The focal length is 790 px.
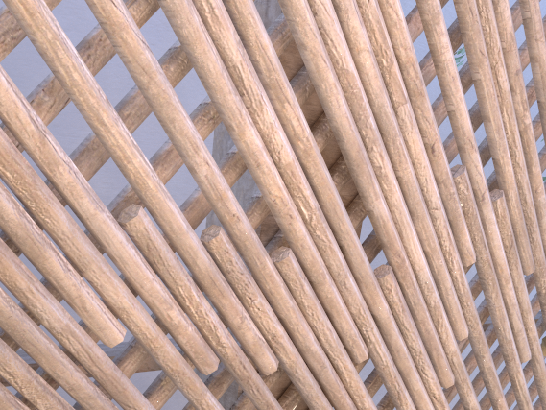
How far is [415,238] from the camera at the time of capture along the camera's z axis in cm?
142

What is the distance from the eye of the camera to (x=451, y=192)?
1.47 metres

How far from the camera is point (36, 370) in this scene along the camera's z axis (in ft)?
3.42

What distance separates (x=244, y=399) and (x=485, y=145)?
28.0 inches

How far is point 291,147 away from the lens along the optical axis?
1198 millimetres

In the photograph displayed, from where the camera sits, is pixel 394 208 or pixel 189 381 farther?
pixel 394 208

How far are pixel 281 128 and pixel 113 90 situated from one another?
1.63 m

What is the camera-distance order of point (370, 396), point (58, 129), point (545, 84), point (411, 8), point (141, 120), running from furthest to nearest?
point (411, 8)
point (58, 129)
point (545, 84)
point (370, 396)
point (141, 120)

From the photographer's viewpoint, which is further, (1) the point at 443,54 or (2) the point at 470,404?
(2) the point at 470,404

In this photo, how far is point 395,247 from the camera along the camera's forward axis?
4.56ft

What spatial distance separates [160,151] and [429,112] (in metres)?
0.48

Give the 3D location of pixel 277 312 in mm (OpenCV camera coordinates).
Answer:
(6, 158, 1242)

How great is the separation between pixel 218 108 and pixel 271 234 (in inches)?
10.3

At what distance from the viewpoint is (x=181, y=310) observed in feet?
3.60

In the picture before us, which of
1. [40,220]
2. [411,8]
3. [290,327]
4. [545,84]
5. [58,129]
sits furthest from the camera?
[411,8]

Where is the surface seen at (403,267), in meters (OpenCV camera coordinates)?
(0.23, 0.10, 1.42)

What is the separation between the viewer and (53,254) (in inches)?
37.6

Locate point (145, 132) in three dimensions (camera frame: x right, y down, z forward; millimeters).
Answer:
(-407, -212, 2797)

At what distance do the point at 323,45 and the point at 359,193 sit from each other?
23cm

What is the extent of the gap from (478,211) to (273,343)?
0.54 metres

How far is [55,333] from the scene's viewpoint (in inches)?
38.2

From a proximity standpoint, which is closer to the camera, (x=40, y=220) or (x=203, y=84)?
(x=40, y=220)

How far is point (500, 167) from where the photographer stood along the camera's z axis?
1582 mm
